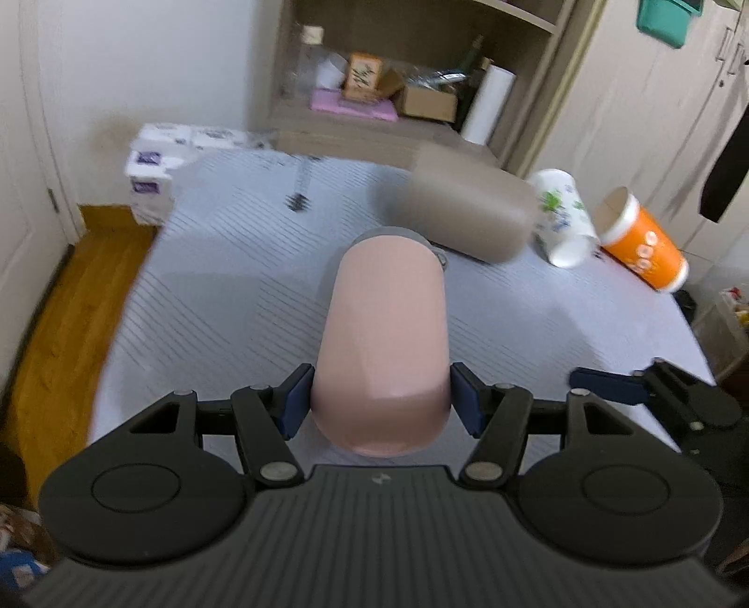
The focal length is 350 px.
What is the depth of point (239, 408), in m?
0.084
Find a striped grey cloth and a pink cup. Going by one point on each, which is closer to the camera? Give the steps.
Striped grey cloth: at (225, 300), depth ≈ 20.6 cm
Pink cup: at (384, 342), depth ≈ 13.0 cm
Comparison: 13.0 < 20.6
Answer: pink cup
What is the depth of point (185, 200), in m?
0.257
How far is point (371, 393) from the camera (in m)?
0.118
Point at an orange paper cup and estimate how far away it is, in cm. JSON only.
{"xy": [642, 243], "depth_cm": 31.8}
